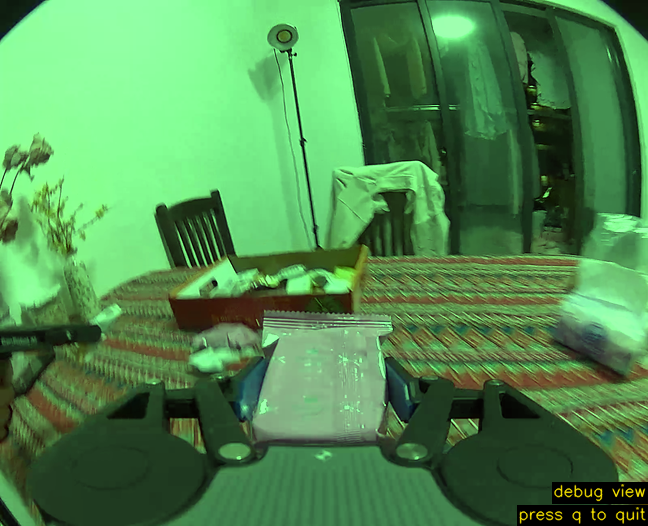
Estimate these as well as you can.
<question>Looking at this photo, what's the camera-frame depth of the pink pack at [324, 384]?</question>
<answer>roughly 10.7 cm</answer>
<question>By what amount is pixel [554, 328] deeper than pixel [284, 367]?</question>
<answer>roughly 22.2 cm</answer>
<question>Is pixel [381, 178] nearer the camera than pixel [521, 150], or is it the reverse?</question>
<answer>pixel [381, 178]</answer>
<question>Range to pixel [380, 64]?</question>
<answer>roughly 161.7 cm</answer>
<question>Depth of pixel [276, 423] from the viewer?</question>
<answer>roughly 9.2 cm</answer>
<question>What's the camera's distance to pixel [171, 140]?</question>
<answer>roughly 100.7 cm</answer>
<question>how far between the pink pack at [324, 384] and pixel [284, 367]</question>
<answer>roughly 1.8 cm</answer>
